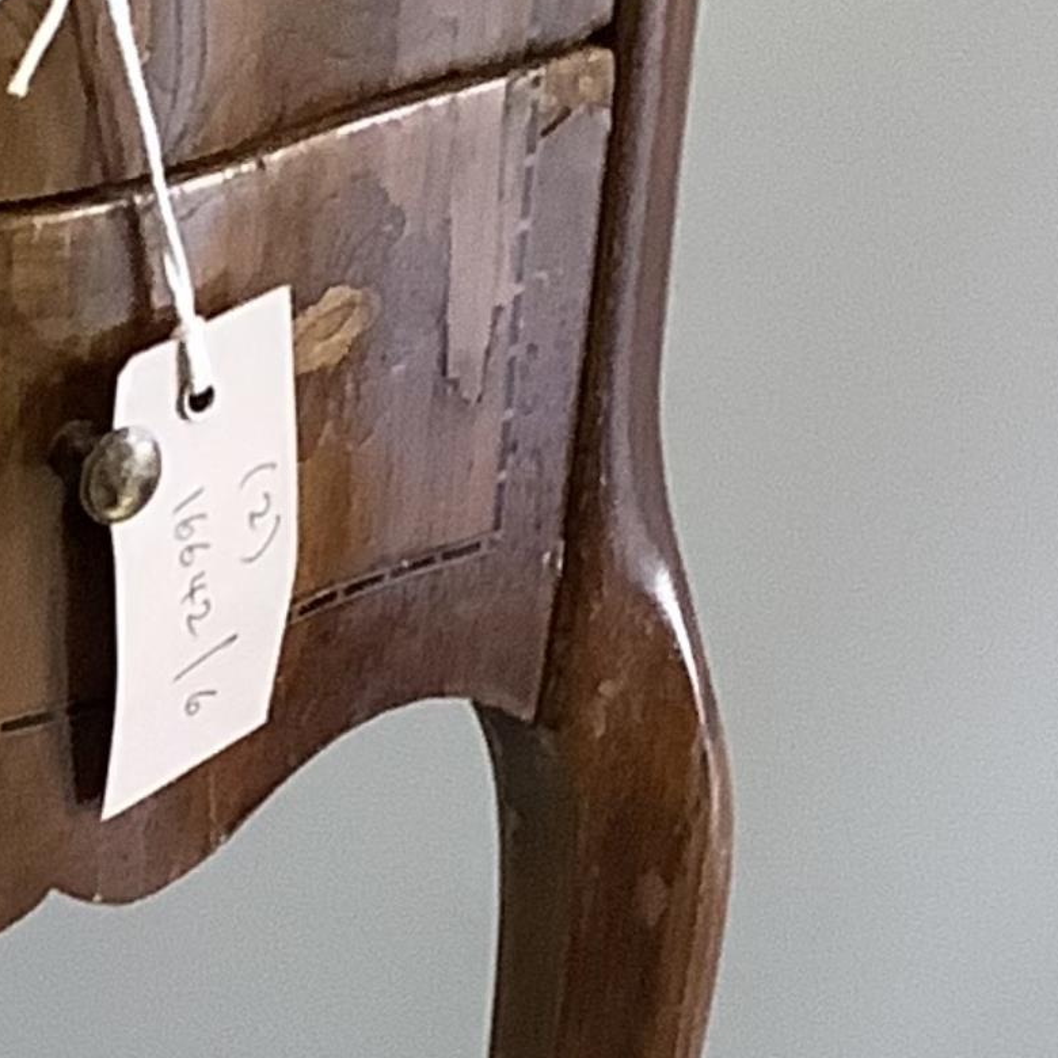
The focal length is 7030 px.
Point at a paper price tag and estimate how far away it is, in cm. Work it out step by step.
Location: (202, 550)
Opposite edges: (158, 794), (247, 300)
Size in the image = √((247 - 158)² + (794 - 300)²) = 502 px
True size ≈ 8.0 cm
Depth = focal length × true size / size in the image = 7030 × 8.0 / 502 = 112.0 cm
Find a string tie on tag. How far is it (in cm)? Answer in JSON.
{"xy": [147, 133], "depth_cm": 107.4}
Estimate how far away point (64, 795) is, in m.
1.130
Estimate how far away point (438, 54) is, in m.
1.130
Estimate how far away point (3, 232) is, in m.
1.078
